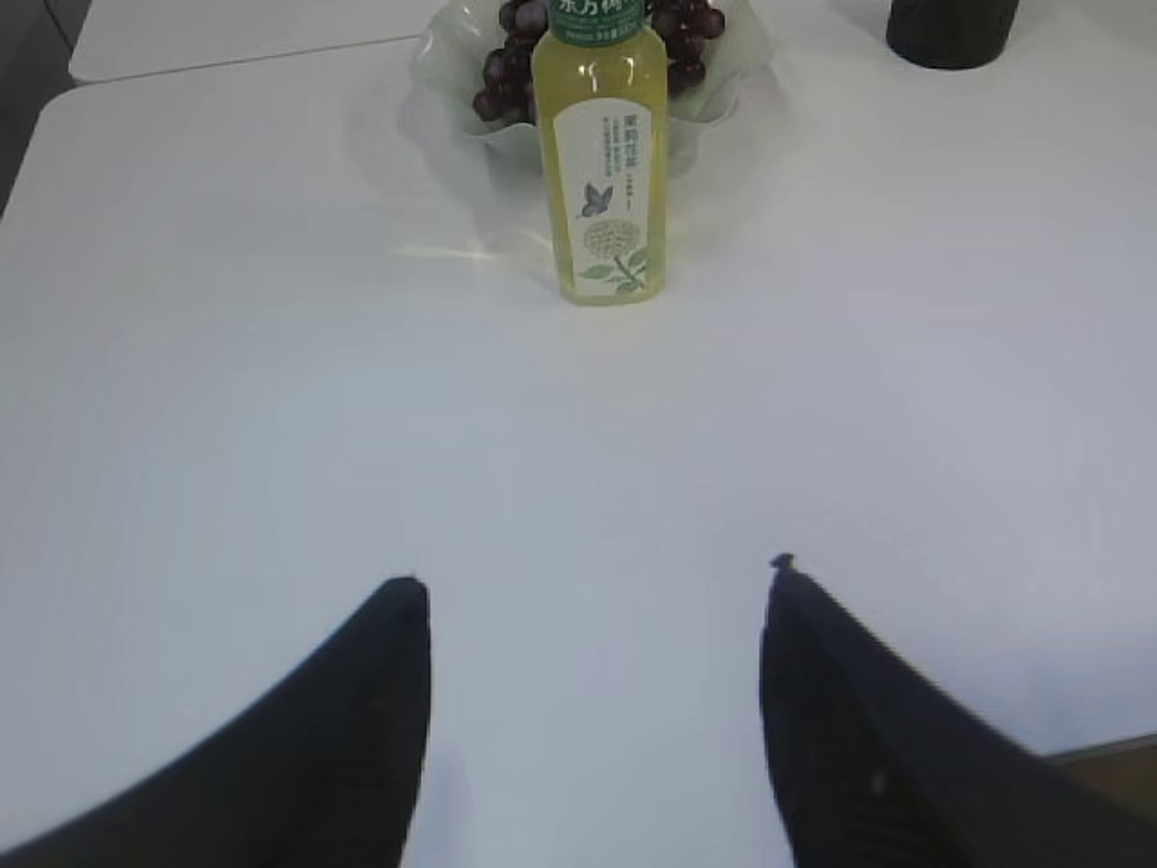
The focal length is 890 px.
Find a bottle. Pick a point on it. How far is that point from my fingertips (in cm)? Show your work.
Where the fingertips would meet: pixel (596, 639), depth ≈ 12.0 cm
Bottle: pixel (601, 64), depth ≈ 38.1 cm
Ahead = object depth - fingertip depth = 38.1 - 12.0 = 26.1 cm
Right of the fingertips ≈ 0.7 cm
Down from the fingertips ≈ -17.7 cm
Total distance = sqrt(ahead^2 + right^2 + down^2) = sqrt(26.1^2 + 0.7^2 + (-17.7)^2) = 31.5 cm
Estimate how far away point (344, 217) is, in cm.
55.0
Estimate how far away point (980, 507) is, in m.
0.395
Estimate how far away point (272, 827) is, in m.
0.066
